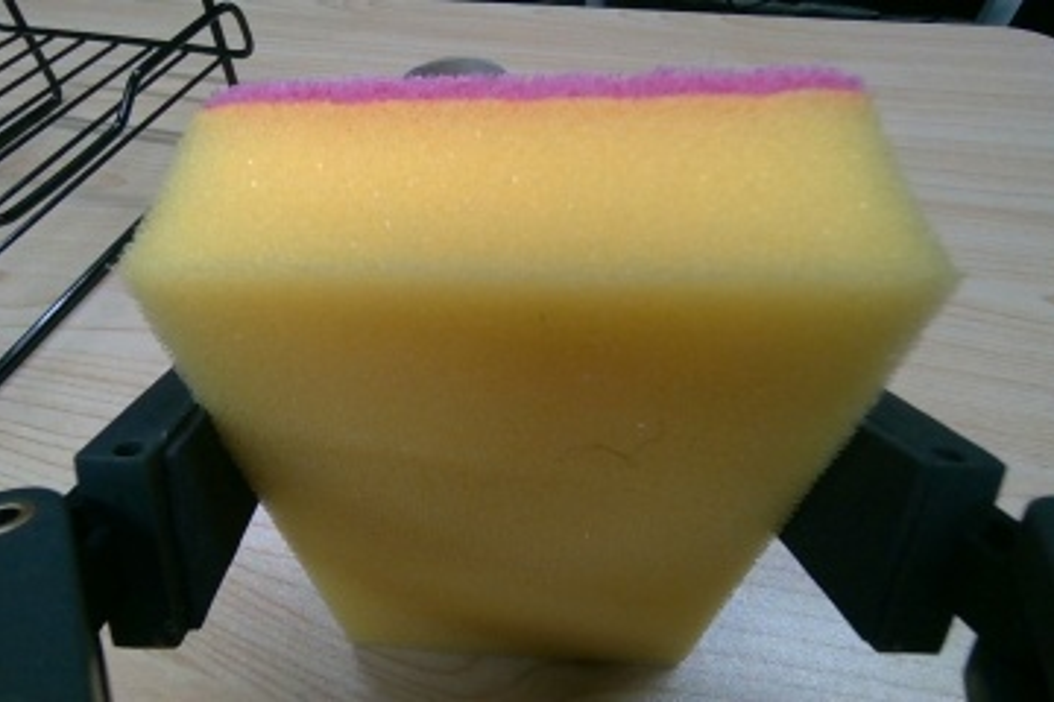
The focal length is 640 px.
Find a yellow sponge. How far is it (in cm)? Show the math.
Position in the image: (534, 364)
Opposite edges: (180, 371), (891, 371)
Size in the image = 891 - 180 = 711 px
Actual size: about 5.8 cm
Depth = focal length * actual size / size in the image = 640 * 5.8 / 711 = 5.2 cm
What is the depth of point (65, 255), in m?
0.229
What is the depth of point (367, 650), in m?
0.136
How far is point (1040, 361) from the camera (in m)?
0.170
